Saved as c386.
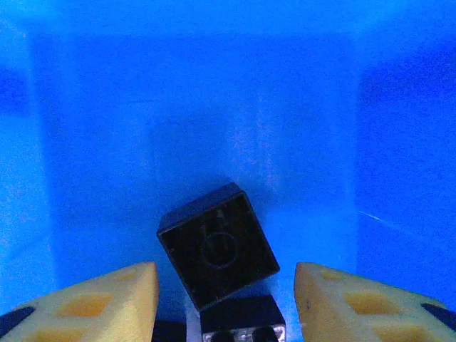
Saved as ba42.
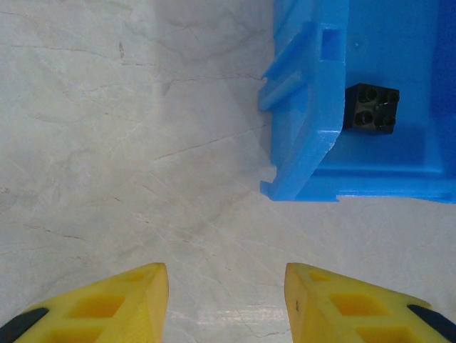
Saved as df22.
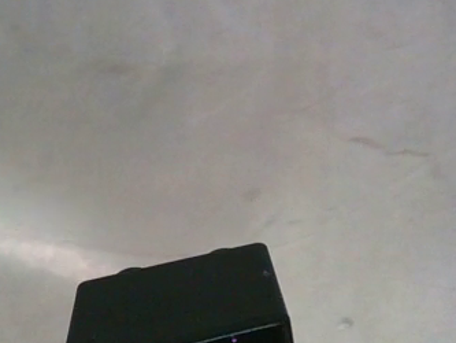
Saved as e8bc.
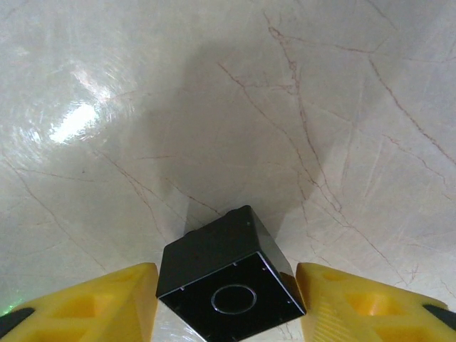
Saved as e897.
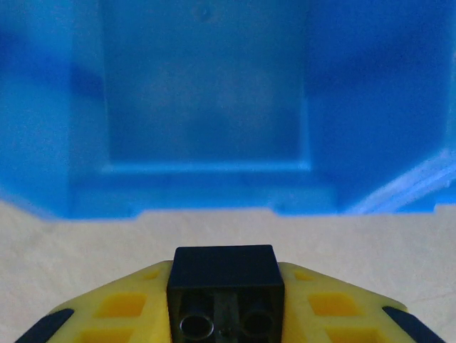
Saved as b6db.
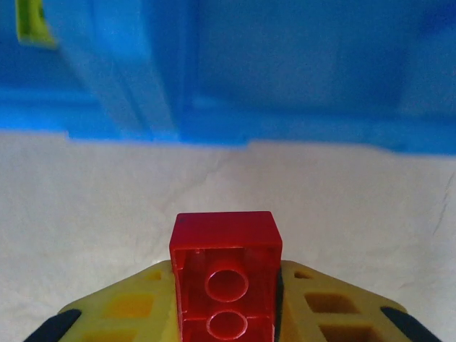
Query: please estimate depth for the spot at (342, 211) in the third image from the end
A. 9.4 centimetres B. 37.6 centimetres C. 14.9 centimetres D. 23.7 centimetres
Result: A.
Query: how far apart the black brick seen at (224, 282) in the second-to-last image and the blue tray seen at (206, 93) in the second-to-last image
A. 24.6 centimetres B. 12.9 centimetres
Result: B.
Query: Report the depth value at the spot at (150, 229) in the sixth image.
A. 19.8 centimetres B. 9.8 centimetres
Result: A.
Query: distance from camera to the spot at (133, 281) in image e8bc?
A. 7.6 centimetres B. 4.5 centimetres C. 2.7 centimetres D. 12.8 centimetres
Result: A.
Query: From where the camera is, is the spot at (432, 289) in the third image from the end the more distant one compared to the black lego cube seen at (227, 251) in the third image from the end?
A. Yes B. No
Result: A.
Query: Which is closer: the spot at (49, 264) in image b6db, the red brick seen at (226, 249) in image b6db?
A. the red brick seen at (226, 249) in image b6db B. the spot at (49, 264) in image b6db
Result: A.
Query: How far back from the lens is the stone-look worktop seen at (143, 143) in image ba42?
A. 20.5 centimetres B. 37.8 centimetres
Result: A.
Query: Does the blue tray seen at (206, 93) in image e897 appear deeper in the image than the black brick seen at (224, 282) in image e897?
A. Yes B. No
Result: A.
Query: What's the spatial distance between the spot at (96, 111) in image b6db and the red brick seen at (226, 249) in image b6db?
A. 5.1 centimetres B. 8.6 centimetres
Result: B.
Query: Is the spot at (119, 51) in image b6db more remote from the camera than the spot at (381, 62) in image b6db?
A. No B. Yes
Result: A.
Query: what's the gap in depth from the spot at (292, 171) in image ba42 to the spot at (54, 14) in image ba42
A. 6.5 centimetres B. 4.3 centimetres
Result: A.
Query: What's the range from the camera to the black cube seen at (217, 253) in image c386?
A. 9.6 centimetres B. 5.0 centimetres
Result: A.
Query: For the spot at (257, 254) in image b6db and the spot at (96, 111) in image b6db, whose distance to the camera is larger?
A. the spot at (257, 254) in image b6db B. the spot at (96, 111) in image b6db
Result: B.
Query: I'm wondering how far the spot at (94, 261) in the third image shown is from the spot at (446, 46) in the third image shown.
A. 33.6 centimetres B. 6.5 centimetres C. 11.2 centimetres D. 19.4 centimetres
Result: C.
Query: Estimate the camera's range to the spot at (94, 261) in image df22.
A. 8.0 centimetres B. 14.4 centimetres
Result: B.
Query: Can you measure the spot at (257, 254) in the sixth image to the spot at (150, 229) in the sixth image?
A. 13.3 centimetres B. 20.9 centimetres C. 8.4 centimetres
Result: A.
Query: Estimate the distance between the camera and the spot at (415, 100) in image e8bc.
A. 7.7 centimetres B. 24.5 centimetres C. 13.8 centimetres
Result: A.
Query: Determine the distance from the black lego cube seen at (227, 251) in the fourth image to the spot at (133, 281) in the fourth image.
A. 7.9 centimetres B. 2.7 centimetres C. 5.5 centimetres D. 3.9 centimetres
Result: B.
